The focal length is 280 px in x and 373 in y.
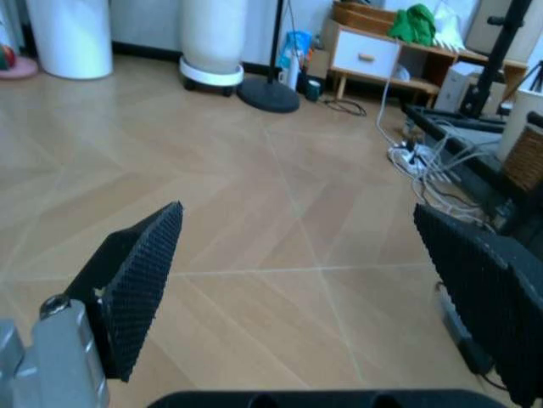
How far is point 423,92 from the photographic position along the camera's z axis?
2396mm

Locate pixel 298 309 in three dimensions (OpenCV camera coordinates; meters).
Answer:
(0.078, 0.212, 0.749)

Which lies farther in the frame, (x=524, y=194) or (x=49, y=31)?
(x=49, y=31)

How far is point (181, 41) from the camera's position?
5.289ft

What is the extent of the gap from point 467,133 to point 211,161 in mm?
1581

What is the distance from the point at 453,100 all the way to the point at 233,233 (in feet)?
6.578

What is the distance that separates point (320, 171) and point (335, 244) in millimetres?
408

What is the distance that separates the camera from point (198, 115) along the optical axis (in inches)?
57.87

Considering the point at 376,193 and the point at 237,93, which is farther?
the point at 237,93

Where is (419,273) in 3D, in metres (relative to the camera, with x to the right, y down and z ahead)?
(0.525, 0.177, 0.958)

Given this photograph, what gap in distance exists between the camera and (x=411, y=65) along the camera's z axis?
2.382 metres

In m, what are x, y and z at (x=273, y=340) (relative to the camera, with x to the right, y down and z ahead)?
(0.010, 0.250, 0.680)

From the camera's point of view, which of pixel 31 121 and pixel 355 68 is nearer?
pixel 31 121

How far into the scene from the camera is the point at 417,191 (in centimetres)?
135.1

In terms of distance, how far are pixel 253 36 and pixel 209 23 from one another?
0.671m

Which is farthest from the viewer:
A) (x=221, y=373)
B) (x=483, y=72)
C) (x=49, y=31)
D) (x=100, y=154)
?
(x=483, y=72)

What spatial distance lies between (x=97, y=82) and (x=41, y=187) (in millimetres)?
825

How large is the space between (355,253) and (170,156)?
2.590ft

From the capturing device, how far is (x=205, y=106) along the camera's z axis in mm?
1570

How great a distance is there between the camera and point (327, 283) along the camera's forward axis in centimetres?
84.0

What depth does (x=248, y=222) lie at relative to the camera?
0.958m

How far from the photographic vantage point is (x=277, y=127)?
1559 millimetres

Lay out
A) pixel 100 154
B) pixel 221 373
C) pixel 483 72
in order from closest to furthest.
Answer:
pixel 221 373, pixel 100 154, pixel 483 72
